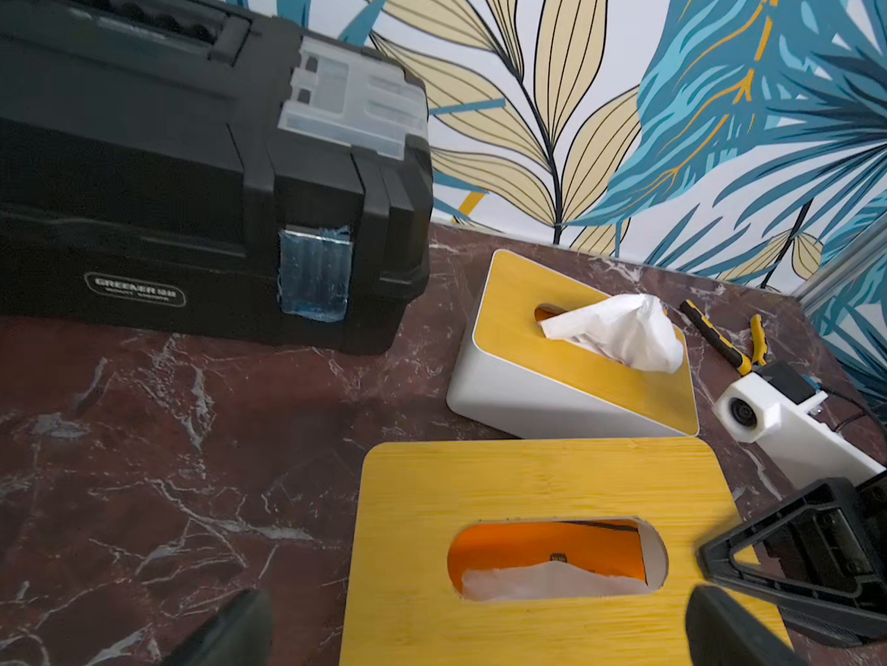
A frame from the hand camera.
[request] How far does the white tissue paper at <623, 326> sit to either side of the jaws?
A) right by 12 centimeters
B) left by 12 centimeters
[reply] A)
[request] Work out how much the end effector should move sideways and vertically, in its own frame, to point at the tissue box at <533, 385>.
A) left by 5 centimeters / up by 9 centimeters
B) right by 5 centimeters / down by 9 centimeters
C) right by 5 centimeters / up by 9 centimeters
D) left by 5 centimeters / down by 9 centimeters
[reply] B)
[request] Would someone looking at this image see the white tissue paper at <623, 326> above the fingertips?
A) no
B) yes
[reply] B)
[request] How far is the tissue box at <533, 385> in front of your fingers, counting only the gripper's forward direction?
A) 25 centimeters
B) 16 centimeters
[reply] A)
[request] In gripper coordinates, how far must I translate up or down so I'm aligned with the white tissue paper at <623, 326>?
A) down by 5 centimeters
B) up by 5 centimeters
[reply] A)
